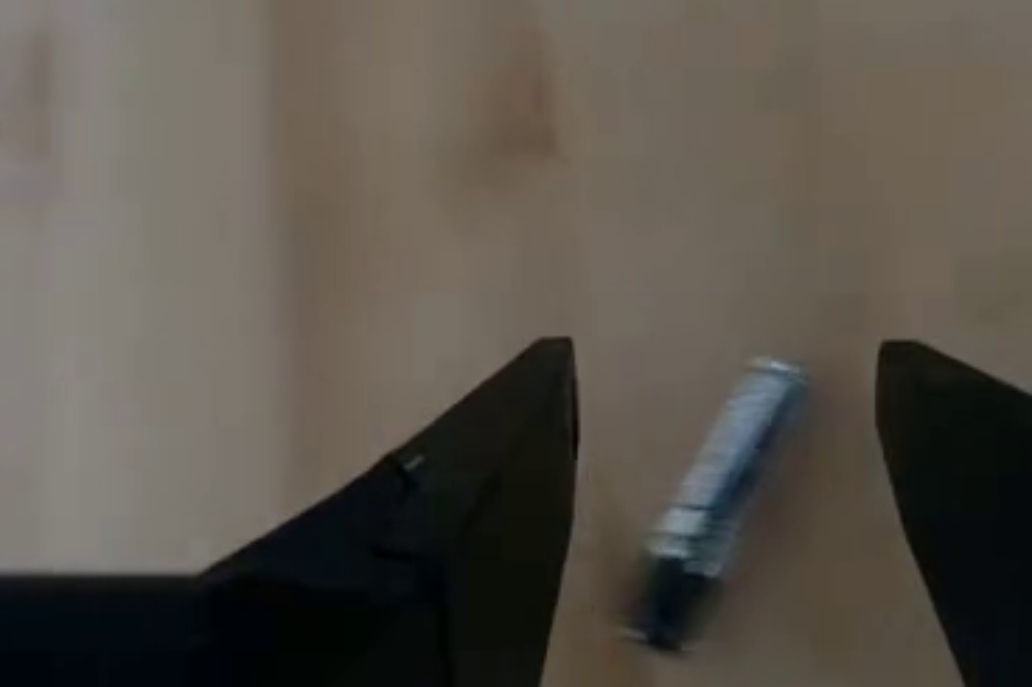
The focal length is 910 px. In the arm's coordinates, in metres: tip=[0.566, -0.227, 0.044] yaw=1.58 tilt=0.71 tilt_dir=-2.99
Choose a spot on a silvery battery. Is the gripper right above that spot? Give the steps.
Silvery battery: at (702, 522)
Going straight down, the gripper lands at: (734, 409)
Gap right in the image ≈ -0.005 m
Gap up in the image ≈ -0.015 m
Image right, in the arm's axes = (cos(yaw), sin(yaw)) = (cos(1.58), sin(1.58)) = (-0.009, 1.000)
Image up, in the arm's axes = (-sin(yaw), cos(yaw)) = (-1.000, -0.009)
Move = gap right · image right + gap up · image up = -0.005 · (-0.009, 1.000) + (-0.015) · (-1.000, -0.009) = (0.015, -0.005) m
New position = tip + move = (0.566, -0.227) + (0.015, -0.005) = (0.581, -0.232) m
Distance to move = √(0.015² + (-0.005)²) = 0.016 m
Lined up (within 0.02 m)? 0.016 < 0.02, so yes
